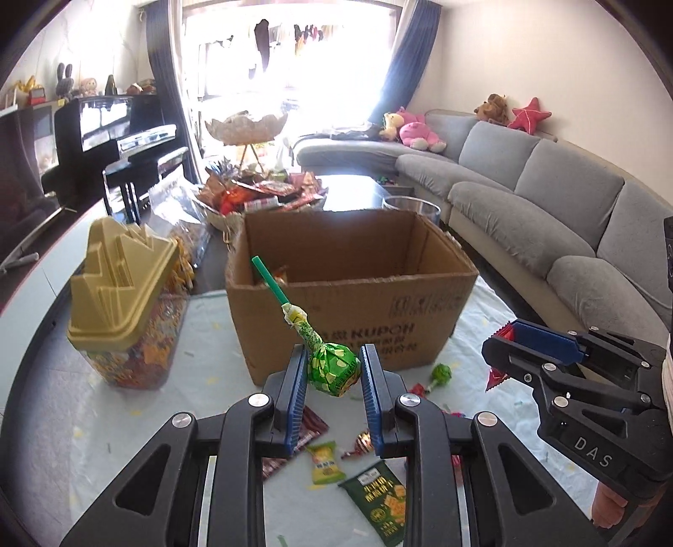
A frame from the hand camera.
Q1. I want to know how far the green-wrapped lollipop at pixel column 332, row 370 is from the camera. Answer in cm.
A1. about 10.8 cm

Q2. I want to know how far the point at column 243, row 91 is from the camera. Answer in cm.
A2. about 293.7 cm

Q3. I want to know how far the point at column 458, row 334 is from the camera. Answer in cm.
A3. about 35.7 cm

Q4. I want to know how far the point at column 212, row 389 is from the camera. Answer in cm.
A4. about 26.7 cm

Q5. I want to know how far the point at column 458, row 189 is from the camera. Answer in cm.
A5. about 112.9 cm

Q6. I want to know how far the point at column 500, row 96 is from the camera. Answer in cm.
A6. about 136.3 cm

